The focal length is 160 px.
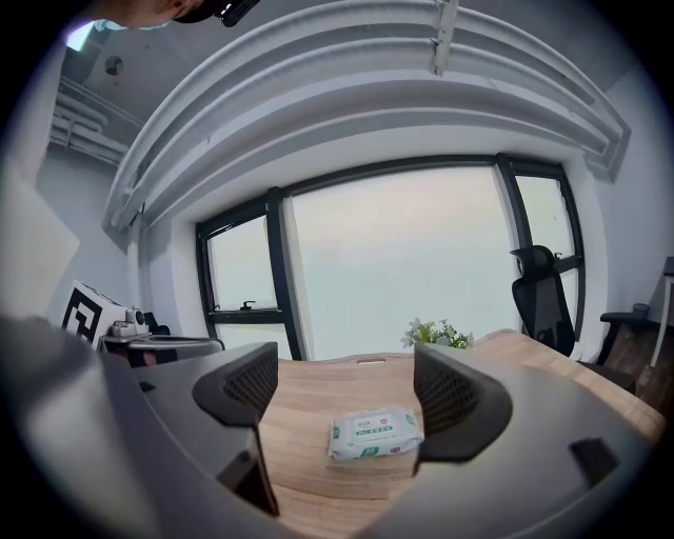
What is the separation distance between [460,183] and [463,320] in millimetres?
937

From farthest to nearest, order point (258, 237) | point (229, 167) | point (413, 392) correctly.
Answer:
point (258, 237), point (229, 167), point (413, 392)

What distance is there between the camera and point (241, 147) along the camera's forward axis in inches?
30.46

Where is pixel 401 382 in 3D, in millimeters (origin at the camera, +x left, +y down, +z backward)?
(-205, 384, -449)

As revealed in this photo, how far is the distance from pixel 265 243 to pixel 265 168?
20.51 inches

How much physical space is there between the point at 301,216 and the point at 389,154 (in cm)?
70.5

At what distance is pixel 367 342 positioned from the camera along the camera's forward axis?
1.007m

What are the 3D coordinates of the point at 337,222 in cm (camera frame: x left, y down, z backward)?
(1.9, -30.3, -103.3)

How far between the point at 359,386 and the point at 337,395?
3.18 inches

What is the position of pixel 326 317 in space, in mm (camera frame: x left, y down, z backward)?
(92, 336, -1059)

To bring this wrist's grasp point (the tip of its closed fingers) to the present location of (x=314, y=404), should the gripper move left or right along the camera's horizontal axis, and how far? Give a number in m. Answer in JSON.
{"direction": "left", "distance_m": 0.075}

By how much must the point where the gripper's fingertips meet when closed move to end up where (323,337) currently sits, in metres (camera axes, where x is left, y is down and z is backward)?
(0.110, 0.434, -0.962)

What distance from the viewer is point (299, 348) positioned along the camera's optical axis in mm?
993

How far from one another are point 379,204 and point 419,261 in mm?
445

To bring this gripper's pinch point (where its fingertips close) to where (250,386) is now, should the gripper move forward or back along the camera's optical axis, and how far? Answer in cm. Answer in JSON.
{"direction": "back", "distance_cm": 5.0}

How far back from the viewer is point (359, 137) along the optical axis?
668mm

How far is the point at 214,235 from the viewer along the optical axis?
3.924 ft

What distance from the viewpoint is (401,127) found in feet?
2.008

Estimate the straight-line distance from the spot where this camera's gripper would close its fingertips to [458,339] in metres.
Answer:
0.523

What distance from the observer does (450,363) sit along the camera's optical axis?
0.182 ft

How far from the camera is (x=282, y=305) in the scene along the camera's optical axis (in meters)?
1.009

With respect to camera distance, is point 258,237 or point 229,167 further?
point 258,237

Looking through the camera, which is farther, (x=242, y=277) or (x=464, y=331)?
(x=242, y=277)

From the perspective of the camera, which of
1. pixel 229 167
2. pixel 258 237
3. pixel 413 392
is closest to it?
pixel 413 392

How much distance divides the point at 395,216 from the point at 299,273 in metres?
0.743

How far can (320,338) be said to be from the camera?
107.4 cm
